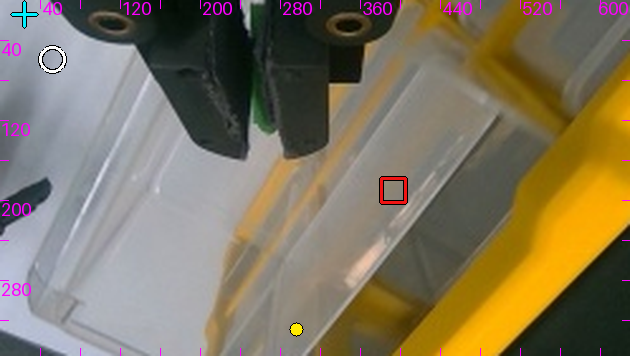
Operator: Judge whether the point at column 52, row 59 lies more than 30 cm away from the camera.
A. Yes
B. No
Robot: A. Yes
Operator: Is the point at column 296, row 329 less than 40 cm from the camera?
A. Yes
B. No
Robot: A. Yes
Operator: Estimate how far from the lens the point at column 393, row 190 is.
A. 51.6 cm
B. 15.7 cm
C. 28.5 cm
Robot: B. 15.7 cm
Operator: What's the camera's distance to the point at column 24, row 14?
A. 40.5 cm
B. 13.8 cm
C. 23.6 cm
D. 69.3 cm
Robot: A. 40.5 cm
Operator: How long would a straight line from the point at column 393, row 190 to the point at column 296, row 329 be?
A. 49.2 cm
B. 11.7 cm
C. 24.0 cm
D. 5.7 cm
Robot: D. 5.7 cm
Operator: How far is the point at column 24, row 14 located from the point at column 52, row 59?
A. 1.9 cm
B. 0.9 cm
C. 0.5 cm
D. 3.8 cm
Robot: D. 3.8 cm
